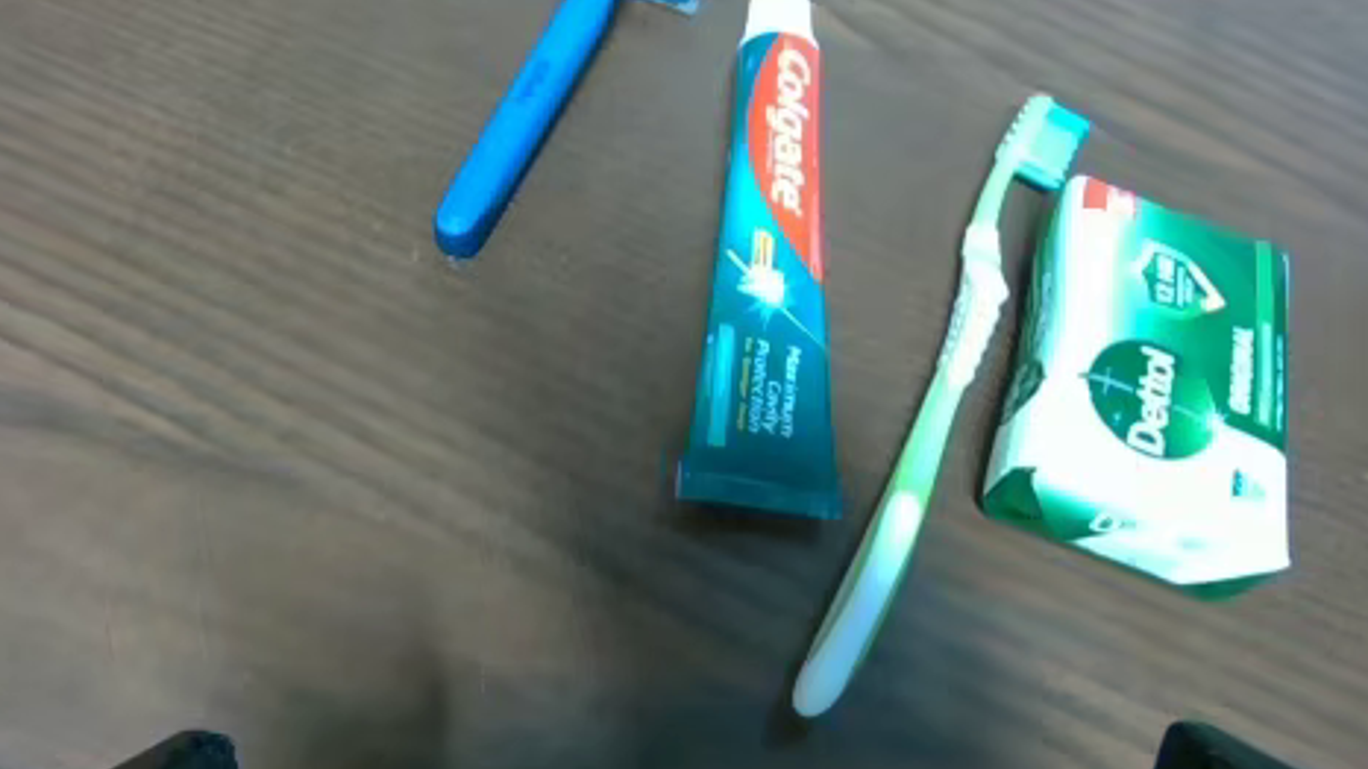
**If the arm is centered on the green-labelled packet located at x=1140, y=450 and needs to be centered on the toothpaste tube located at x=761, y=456, does it move left or right in the camera view?
[1] left [2] right**
1

**If a tool sweeps the toothpaste tube rightward in the camera image, does the toothpaste tube get closer to the green-labelled packet located at x=1140, y=450?
[1] no [2] yes**
2

